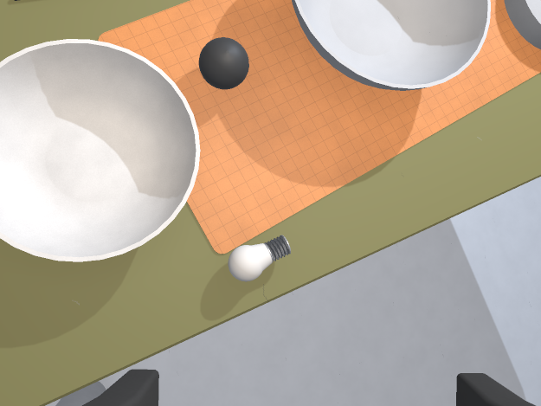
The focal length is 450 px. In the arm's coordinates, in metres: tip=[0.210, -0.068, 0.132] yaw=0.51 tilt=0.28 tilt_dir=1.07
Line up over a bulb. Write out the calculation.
Bulb: at (256, 258)
Spot straight below the gripper: (220, 319)
Offset right in the image ≈ 0.023 m
Offset up in the image ≈ 0.047 m
Image right, in the arm's axes = (cos(yaw), sin(yaw)) = (cos(0.51), sin(0.51)) = (0.873, 0.488)
Image up, in the arm's axes = (-sin(yaw), cos(yaw)) = (-0.488, 0.873)
Move = offset right × image right + offset up × image up = 0.023 × (0.873, 0.488) + 0.047 × (-0.488, 0.873) = (-0.003, 0.052) m
Goal = tip + move = (0.210, -0.068) + (-0.003, 0.052) = (0.207, -0.016) m
Distance to move = √((-0.003)² + 0.052²) = 0.052 m
Lined up to begin with (within 0.02 m)? 0.052 ≥ 0.02, so no
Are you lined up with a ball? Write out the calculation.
Ball: at (223, 63)
Spot straight below the gripper: (220, 319)
Offset right in the image ≈ -0.009 m
Offset up in the image ≈ 0.191 m
Image right, in the arm's axes = (cos(yaw), sin(yaw)) = (cos(0.51), sin(0.51)) = (0.873, 0.488)
Image up, in the arm's axes = (-sin(yaw), cos(yaw)) = (-0.488, 0.873)
Move = offset right × image right + offset up × image up = -0.009 × (0.873, 0.488) + 0.191 × (-0.488, 0.873) = (-0.101, 0.162) m
Goal = tip + move = (0.210, -0.068) + (-0.101, 0.162) = (0.109, 0.094) m
Distance to move = √((-0.101)² + 0.162²) = 0.191 m
Lined up (within 0.02 m)? 0.191 ≥ 0.02, so no
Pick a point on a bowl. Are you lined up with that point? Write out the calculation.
Bowl: at (75, 150)
Spot straight below the gripper: (220, 319)
Offset right in the image ≈ -0.113 m
Offset up in the image ≈ 0.124 m
Image right, in the arm's axes = (cos(yaw), sin(yaw)) = (cos(0.51), sin(0.51)) = (0.873, 0.488)
Image up, in the arm's axes = (-sin(yaw), cos(yaw)) = (-0.488, 0.873)
Move = offset right × image right + offset up × image up = -0.113 × (0.873, 0.488) + 0.124 × (-0.488, 0.873) = (-0.159, 0.053) m
Goal = tip + move = (0.210, -0.068) + (-0.159, 0.053) = (0.051, -0.015) m
Distance to move = √((-0.159)² + 0.053²) = 0.168 m
Lined up (within 0.02 m)? 0.168 ≥ 0.02, so no
